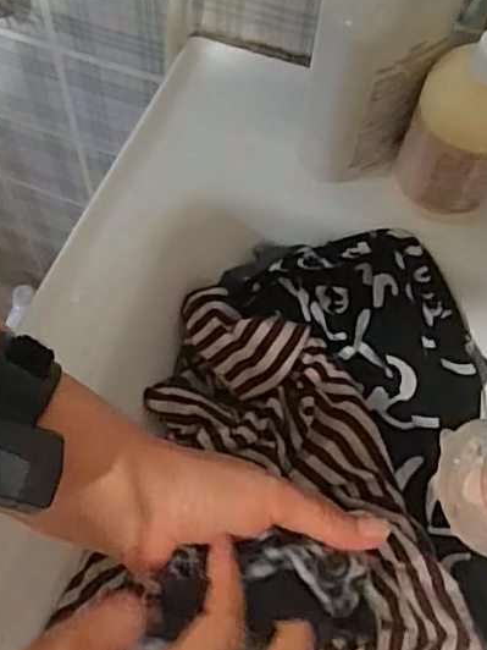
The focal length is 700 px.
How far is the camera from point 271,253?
549mm

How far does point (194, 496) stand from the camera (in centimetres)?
33.7

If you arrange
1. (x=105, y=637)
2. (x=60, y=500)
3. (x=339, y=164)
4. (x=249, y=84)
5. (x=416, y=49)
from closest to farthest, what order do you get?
(x=105, y=637), (x=60, y=500), (x=416, y=49), (x=339, y=164), (x=249, y=84)

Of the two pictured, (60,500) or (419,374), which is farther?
(419,374)

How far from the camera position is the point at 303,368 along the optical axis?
0.552 m

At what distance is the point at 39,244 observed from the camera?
1.107 meters

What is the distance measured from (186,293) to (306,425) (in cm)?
13.3

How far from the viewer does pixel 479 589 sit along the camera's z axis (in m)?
0.531

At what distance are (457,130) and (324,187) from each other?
0.423ft

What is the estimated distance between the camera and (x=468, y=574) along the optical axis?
53.4 centimetres

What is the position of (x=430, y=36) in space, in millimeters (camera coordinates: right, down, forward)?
(109, -172, 400)

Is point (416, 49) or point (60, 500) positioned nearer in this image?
point (60, 500)

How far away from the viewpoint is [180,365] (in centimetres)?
54.8

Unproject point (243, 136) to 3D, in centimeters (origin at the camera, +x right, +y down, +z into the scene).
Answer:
(-0.1, -15.4, 54.7)

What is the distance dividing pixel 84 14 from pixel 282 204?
0.278m

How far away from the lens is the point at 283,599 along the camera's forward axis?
1.069 feet

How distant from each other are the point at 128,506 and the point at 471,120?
29.0 cm

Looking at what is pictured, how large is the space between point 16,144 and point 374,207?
545 mm

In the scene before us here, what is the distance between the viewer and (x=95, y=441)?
32.4 cm

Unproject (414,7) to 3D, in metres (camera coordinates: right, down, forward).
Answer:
(0.094, -0.177, 0.373)

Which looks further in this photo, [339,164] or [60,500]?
[339,164]

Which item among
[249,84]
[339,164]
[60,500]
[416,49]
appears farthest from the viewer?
[249,84]

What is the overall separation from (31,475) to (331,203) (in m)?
0.329
